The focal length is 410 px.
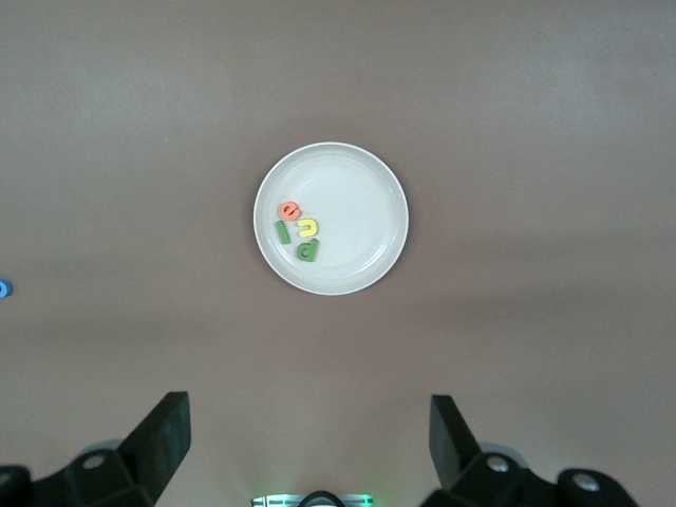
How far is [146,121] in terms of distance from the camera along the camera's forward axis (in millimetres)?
517

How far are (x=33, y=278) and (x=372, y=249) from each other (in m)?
0.476

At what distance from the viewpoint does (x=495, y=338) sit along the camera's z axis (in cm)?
58.7

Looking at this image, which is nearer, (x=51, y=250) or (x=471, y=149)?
(x=471, y=149)

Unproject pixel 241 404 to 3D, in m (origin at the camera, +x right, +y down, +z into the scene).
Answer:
(-0.150, 0.225, 0.616)

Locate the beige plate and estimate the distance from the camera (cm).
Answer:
[360, 221], 54.4 cm

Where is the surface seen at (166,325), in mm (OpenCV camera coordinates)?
(-251, 102, 585)

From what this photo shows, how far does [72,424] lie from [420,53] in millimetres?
734

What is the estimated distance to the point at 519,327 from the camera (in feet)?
1.911

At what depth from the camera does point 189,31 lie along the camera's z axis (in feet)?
1.611

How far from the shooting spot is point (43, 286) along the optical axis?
22.51 inches

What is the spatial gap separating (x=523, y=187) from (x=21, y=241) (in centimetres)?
68.2

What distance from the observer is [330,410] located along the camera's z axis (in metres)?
0.618

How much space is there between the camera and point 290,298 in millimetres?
574

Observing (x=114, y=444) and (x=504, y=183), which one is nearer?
(x=504, y=183)

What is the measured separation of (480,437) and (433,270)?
0.282 m

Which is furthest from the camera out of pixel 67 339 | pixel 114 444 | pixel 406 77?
pixel 114 444

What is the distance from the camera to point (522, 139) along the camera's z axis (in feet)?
1.707
